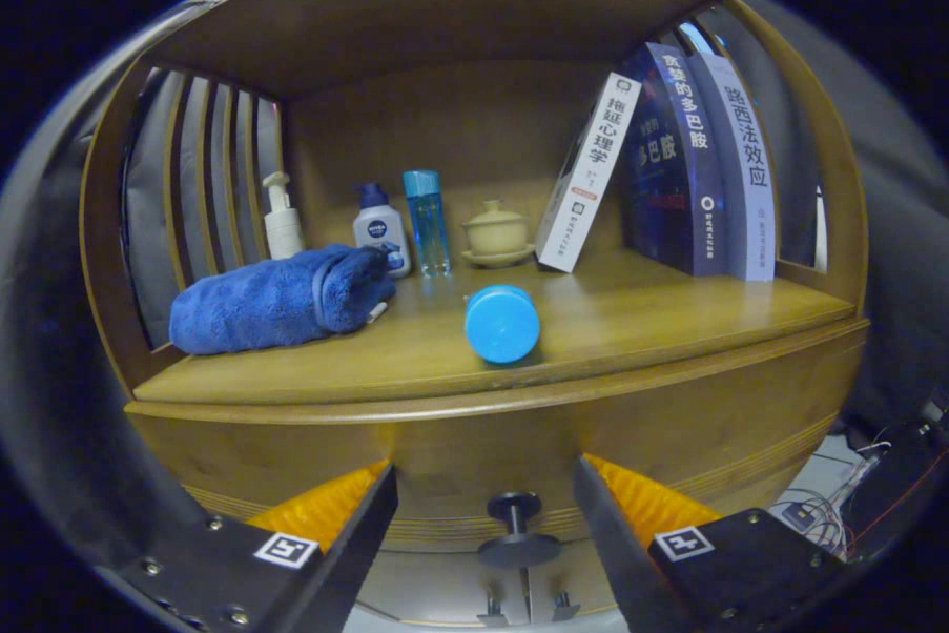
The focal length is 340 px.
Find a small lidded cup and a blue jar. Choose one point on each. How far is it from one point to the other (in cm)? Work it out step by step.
Small lidded cup: at (496, 231), depth: about 34.9 cm
Blue jar: at (501, 324), depth: about 13.2 cm
Gap across the image: about 12.0 cm
Depth gap = 34.9 - 13.2 = 21.7 cm
Total distance = sqrt(gap across the image^2 + depth gap^2) = sqrt(12.0^2 + 21.7^2) = 24.8 cm
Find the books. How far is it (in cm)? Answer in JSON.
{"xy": [695, 152], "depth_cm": 20.4}
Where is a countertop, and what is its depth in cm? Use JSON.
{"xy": [647, 315], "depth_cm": 17.6}
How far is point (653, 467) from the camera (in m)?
0.14
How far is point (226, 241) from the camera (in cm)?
27.4
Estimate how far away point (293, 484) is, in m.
0.14
